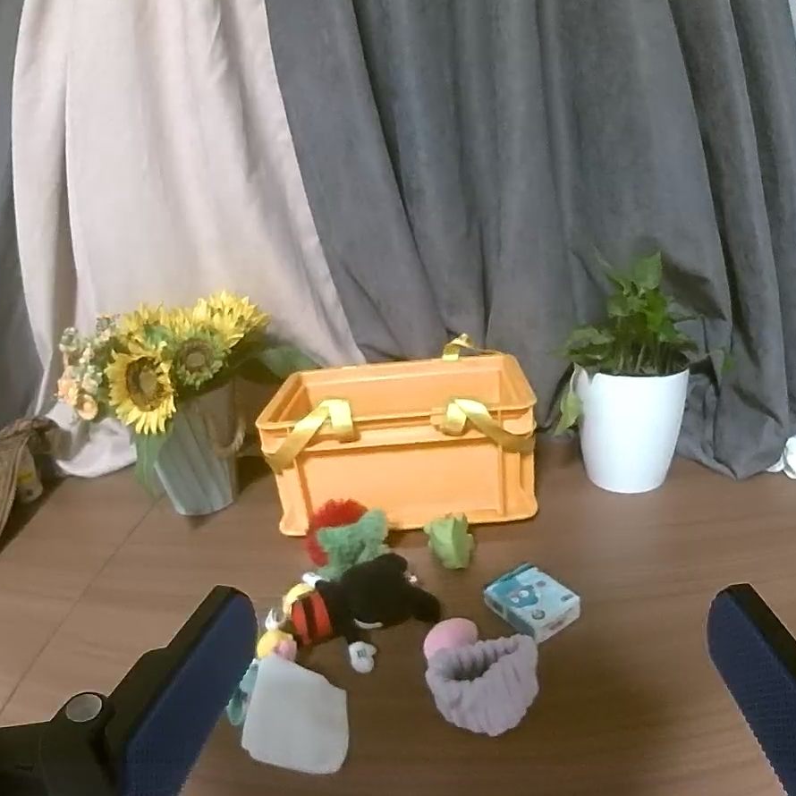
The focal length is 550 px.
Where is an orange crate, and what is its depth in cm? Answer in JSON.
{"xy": [405, 452], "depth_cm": 56.2}
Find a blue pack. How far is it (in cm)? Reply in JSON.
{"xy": [529, 601], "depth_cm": 44.7}
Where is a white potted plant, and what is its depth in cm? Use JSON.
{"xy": [632, 398], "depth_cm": 58.7}
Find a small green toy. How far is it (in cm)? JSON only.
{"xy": [450, 541], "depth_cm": 51.3}
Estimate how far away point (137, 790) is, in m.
0.05
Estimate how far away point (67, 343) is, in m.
0.51
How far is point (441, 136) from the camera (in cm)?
61.4
